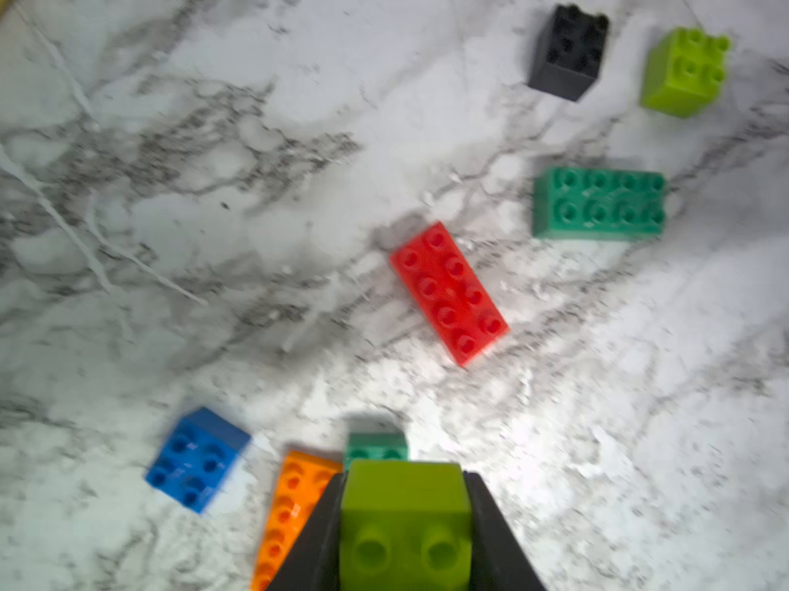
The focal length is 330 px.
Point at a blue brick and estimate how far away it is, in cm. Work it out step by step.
Location: (206, 442)
Edge pixels: (167, 439), (225, 476)
Apparent size = sqrt((225 - 167)^2 + (476 - 439)^2) = 69 px
Real size: about 2.9 cm
Depth = focal length * real size / apparent size = 330 * 2.9 / 69 = 13.9 cm
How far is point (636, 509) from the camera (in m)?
0.185
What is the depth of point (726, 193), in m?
0.190
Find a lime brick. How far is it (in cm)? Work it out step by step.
Location: (407, 506)
Edge pixels: (341, 525), (471, 527)
Apparent size = sqrt((471 - 341)^2 + (527 - 525)^2) = 130 px
Real size: about 2.8 cm
Depth = focal length * real size / apparent size = 330 * 2.8 / 130 = 7.1 cm
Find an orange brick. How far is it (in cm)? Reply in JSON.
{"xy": [308, 473], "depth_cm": 16.1}
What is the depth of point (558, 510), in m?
0.181
